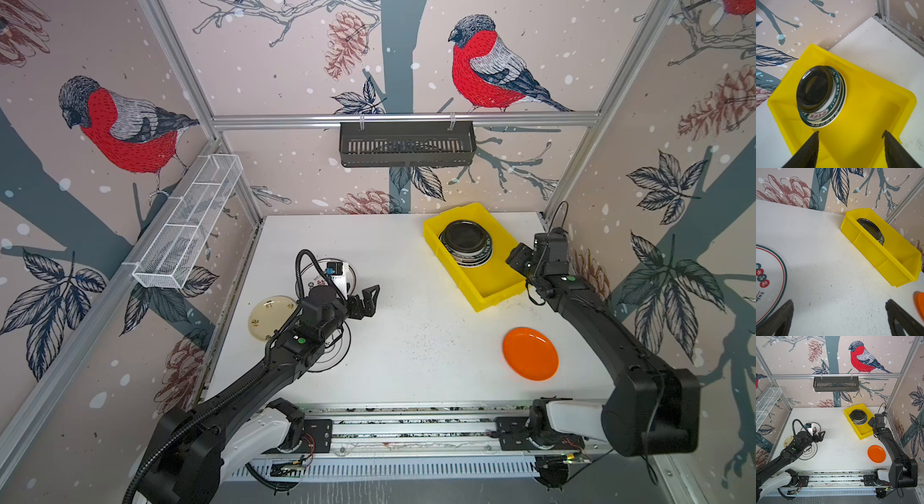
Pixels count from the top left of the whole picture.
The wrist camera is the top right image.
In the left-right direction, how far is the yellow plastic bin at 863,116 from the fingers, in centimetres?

Right: 3.6 cm.

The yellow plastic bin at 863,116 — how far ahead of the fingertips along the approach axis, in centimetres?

14.3 cm.

